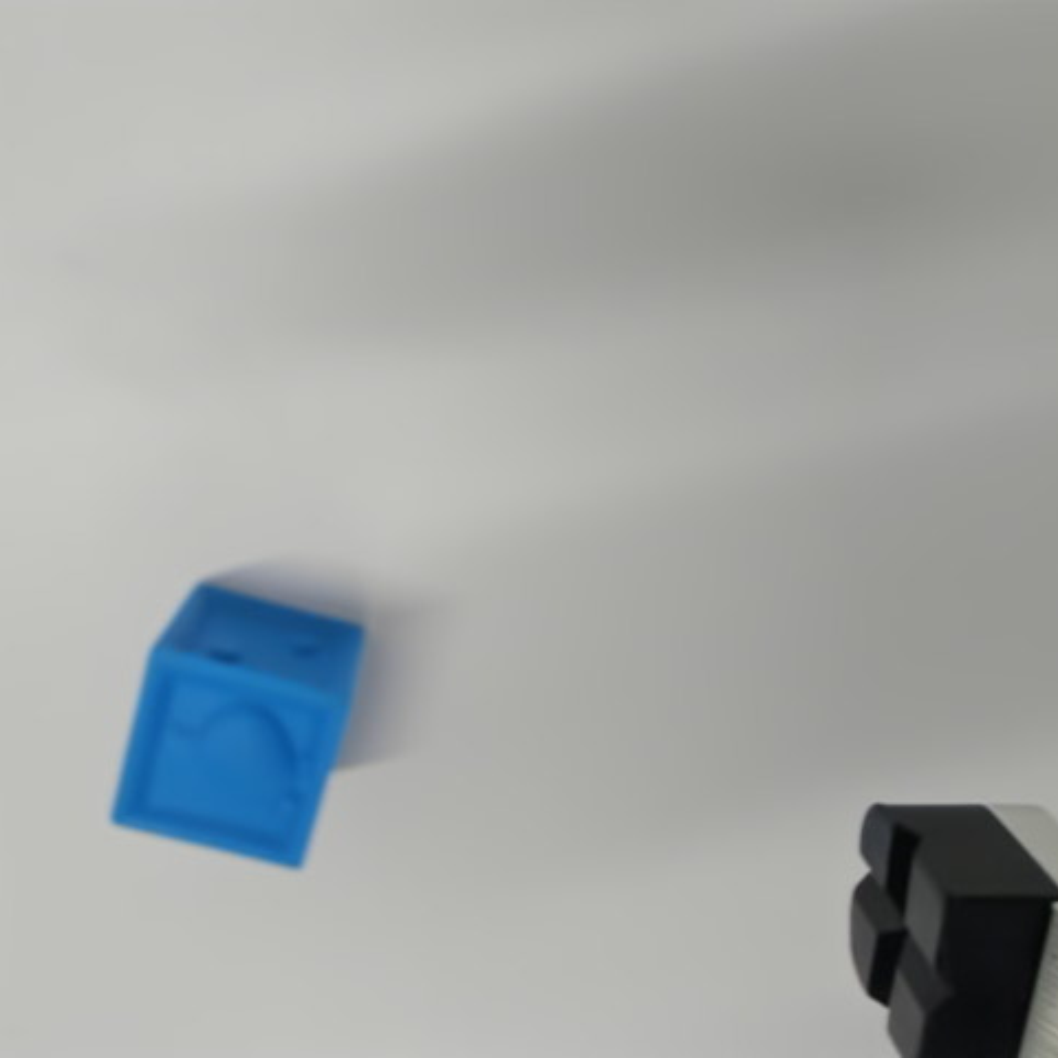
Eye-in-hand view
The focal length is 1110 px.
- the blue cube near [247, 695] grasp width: 5.3 centimeters
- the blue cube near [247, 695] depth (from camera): 29.4 centimeters
